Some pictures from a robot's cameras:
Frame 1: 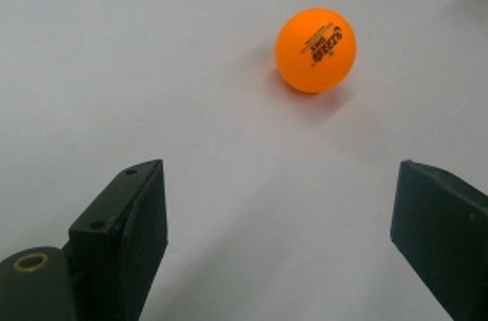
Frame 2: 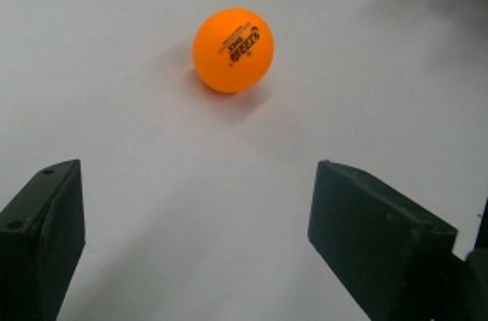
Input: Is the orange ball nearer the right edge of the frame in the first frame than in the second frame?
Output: yes
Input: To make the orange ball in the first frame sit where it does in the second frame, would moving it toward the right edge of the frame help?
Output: no
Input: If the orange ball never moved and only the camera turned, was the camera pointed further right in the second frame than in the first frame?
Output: yes
